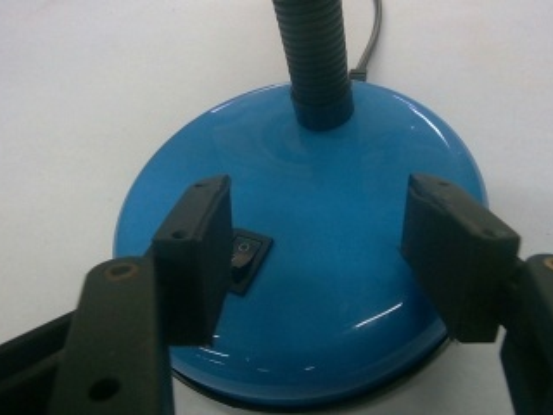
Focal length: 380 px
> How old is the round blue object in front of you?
Can't tell from the photo.
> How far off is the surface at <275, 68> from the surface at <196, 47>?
74 millimeters
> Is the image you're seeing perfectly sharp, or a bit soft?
A bit soft and grainy.
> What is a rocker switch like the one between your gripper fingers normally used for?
It is normally used to turn an electrical device on or off.
